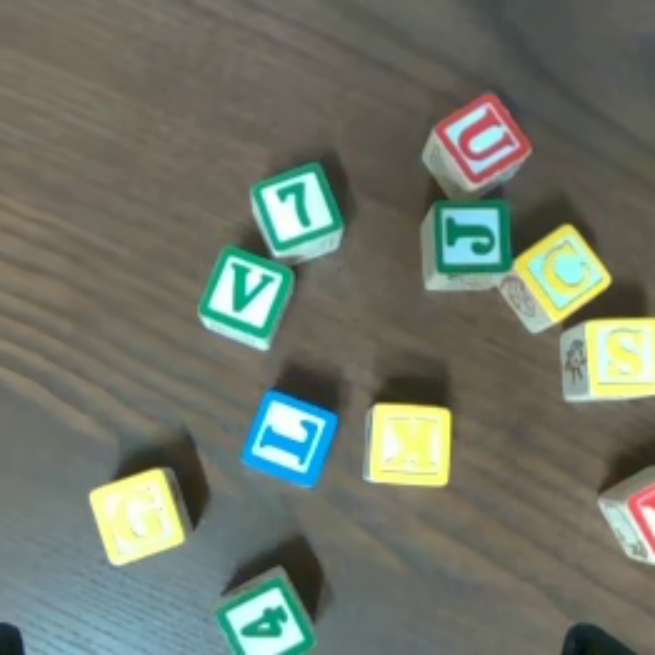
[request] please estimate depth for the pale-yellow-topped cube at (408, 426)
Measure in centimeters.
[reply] 31.3 cm
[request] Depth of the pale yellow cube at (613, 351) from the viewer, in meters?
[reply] 0.316 m
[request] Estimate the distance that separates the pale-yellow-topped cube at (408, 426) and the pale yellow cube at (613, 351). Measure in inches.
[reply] 3.4 in
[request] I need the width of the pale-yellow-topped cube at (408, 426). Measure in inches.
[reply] 1.2 in
